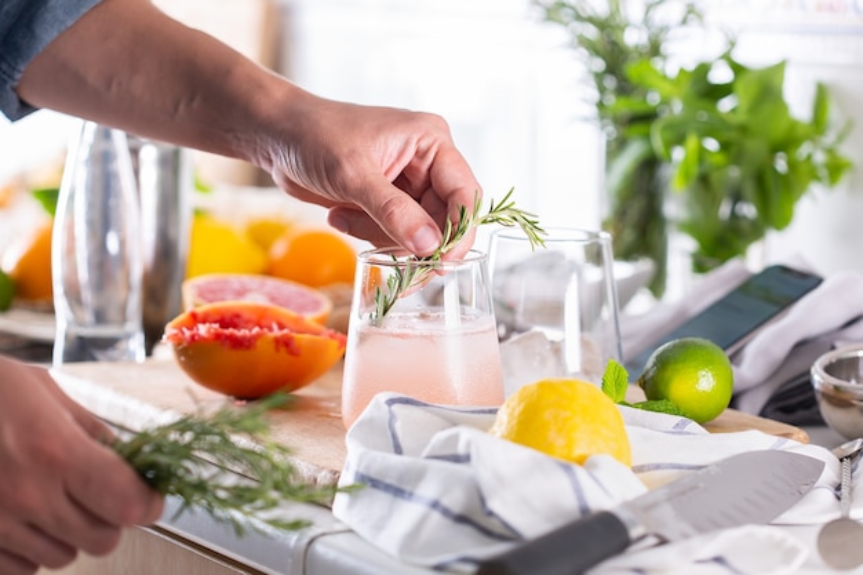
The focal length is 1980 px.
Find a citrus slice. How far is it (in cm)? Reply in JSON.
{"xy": [251, 348], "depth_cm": 123.3}
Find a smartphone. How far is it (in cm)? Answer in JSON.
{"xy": [739, 312], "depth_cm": 137.5}
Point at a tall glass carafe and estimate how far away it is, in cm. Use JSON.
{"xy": [98, 251], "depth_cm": 147.0}
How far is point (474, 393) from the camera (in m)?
1.130
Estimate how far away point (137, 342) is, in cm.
148.8
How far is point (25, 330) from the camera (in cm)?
161.5
